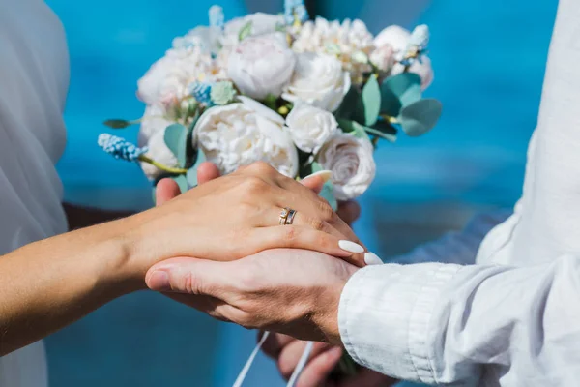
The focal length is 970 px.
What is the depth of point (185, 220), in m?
0.84
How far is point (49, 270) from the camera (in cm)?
78.0
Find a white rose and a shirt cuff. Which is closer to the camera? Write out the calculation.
White rose: at (246, 137), depth ≈ 91.4 cm
Shirt cuff: at (392, 317), depth ≈ 69.5 cm
Depths: 69.5 < 91.4
Closer to the camera: shirt cuff
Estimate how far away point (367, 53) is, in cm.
103.7
